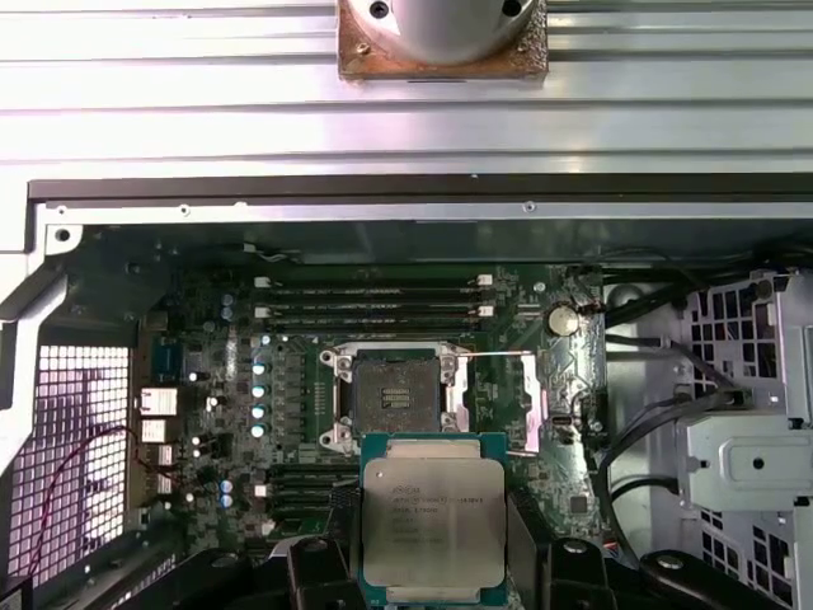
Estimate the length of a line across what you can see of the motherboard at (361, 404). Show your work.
Real span ≈ 28.6 cm
Edge pixels: (180, 416), (603, 389)
Span in the image = sqrt((603 - 180)^2 + (416 - 389)^2) = 424 px
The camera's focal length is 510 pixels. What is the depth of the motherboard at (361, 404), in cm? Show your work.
Distance from the camera = focal length * real span / span in the image = 510 * 28.6 / 424 = 34.4 cm
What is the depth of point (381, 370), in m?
0.340
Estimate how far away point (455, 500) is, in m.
0.151
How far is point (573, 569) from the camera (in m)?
0.101
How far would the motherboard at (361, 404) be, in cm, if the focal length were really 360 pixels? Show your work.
Distance from the camera = focal length * real span / span in the image = 360 * 28.6 / 424 = 24.3 cm
